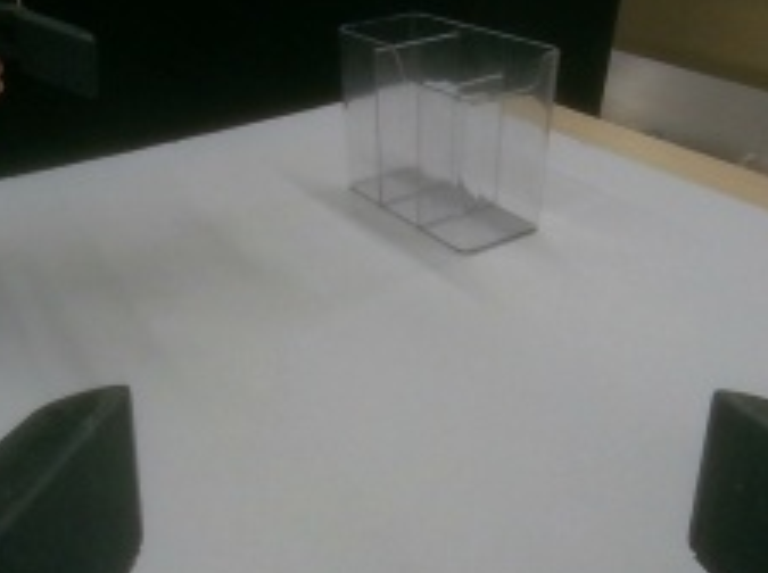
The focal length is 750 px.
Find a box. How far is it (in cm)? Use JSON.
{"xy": [479, 172], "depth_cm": 39.8}
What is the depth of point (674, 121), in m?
2.417
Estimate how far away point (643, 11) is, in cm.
183.3
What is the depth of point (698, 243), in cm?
42.0
